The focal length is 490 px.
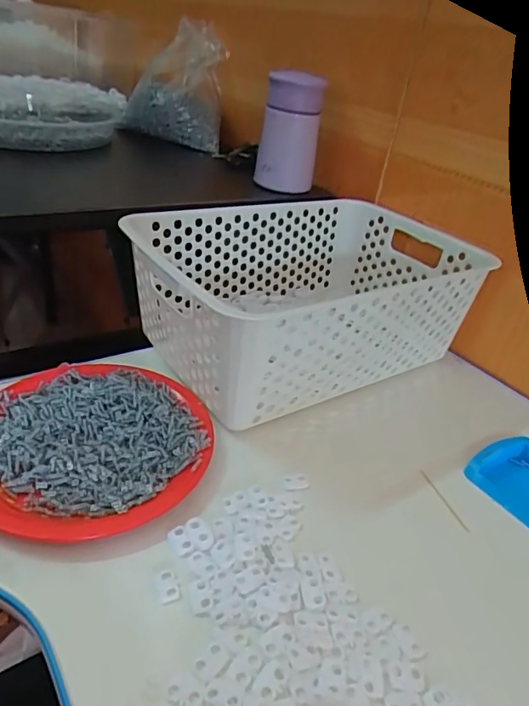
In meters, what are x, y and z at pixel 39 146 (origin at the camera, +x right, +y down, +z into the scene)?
(-0.276, -0.253, 0.607)

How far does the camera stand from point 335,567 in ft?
0.965

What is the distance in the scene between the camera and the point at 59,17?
98.7cm

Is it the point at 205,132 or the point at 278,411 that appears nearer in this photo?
the point at 278,411

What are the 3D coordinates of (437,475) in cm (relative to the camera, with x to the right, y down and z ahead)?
(13.0, 9.2, 37.1)

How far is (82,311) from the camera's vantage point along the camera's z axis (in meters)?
2.062

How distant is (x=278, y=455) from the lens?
1.216ft

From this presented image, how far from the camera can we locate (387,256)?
554mm

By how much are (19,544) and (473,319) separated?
17.18 inches

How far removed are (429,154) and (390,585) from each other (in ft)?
1.383

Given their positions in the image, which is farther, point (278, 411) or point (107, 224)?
point (107, 224)

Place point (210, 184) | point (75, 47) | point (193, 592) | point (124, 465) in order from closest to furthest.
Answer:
point (193, 592)
point (124, 465)
point (210, 184)
point (75, 47)

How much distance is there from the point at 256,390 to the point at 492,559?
0.190m

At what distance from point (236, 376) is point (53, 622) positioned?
0.579ft

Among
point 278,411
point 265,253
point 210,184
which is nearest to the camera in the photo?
point 278,411

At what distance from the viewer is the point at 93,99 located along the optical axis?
83.2cm

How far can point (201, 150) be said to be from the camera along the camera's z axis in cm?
72.0

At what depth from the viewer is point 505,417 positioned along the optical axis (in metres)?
0.433

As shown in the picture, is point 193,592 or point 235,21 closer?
point 193,592

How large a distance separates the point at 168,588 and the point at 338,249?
1.396 ft

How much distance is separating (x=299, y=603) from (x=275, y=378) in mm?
149

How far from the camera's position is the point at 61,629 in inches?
9.82

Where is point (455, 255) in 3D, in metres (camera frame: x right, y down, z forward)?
(0.187, -0.096, 0.485)
